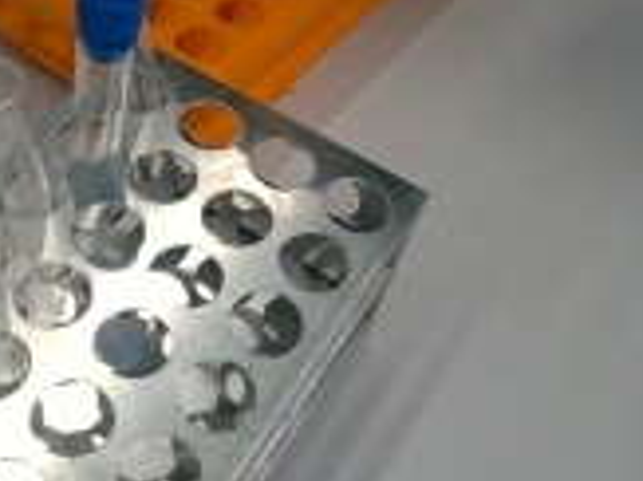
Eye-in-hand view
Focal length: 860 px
<question>Does the surface at (428,372) lie farther from the camera than the surface at (143,341)?</question>
<answer>Yes</answer>
<question>how far away is the surface at (5,341) from the camera in this shot</question>
<answer>0.193 m</answer>
<question>Camera distance of the surface at (542,191)?</question>
<answer>0.357 m</answer>
<question>What distance separates the surface at (329,159) from the camera?</question>
<answer>0.245 m</answer>
<question>Report the depth value at the surface at (558,341).</question>
<answer>0.316 m</answer>
